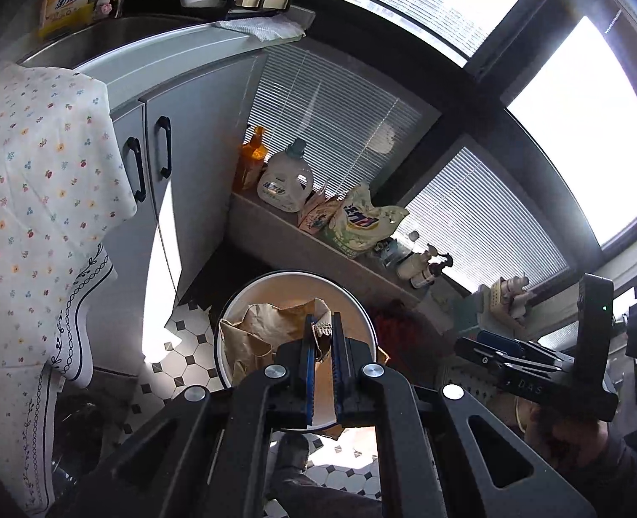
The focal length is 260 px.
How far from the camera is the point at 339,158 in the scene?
0.741 m

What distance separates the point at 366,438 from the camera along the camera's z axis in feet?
3.053

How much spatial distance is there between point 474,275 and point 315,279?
2.552 feet

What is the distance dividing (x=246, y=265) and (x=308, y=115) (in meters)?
0.668

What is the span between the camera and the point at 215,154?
521mm

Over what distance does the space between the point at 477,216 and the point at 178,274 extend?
0.946 meters

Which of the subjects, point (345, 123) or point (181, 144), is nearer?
point (181, 144)

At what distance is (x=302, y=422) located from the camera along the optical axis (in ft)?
0.210

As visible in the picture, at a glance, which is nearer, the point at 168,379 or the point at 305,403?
the point at 305,403

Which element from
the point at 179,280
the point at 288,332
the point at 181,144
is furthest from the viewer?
the point at 179,280

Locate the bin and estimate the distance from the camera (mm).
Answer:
(365, 319), 396 mm

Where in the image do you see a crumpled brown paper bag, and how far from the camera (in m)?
(258, 332), 0.133 m

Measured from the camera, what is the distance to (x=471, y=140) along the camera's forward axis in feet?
1.757

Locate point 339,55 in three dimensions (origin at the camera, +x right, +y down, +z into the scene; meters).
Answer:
(0.051, -0.500, 0.492)

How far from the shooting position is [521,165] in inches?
20.01

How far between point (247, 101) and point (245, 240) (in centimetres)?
59.1

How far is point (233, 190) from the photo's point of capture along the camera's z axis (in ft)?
2.631

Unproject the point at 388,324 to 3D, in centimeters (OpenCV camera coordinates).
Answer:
(27.3, 25.6, 96.1)

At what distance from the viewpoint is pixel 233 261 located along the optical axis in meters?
1.059
